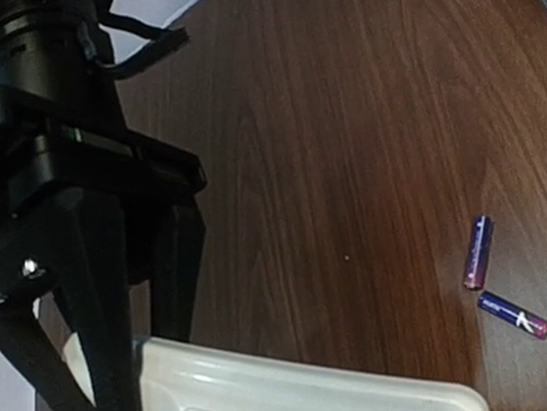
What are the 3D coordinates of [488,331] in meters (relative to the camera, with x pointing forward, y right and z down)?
(0.239, 0.123, 0.070)

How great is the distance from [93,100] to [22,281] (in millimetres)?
62

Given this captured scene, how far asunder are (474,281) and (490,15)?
20.1 cm

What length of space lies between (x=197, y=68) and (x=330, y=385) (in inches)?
19.11

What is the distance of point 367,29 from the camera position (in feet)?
1.25

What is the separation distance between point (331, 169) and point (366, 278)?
93 millimetres

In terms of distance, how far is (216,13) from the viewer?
0.55m

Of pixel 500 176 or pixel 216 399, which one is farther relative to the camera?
pixel 500 176

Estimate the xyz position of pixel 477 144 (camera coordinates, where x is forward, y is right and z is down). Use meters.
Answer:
(0.283, 0.132, -0.042)

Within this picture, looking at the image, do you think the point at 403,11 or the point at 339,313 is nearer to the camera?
the point at 339,313

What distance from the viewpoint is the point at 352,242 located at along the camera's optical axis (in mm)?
319

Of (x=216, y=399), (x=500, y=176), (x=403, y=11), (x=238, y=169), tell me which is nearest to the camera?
(x=216, y=399)

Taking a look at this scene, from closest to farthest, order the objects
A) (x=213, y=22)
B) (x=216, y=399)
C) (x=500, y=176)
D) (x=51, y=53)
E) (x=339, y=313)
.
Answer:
(x=216, y=399)
(x=51, y=53)
(x=500, y=176)
(x=339, y=313)
(x=213, y=22)

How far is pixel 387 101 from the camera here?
0.34 metres

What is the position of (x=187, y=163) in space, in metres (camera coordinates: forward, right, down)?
(0.174, -0.032, -0.016)

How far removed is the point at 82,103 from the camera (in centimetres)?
13.8

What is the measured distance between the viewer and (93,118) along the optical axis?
131 millimetres

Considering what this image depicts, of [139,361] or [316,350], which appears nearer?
[139,361]

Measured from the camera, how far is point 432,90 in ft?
1.04

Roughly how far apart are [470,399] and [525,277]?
0.568 ft

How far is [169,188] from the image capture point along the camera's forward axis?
151 mm

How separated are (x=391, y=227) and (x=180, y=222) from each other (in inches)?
7.40

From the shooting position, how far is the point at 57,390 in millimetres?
121
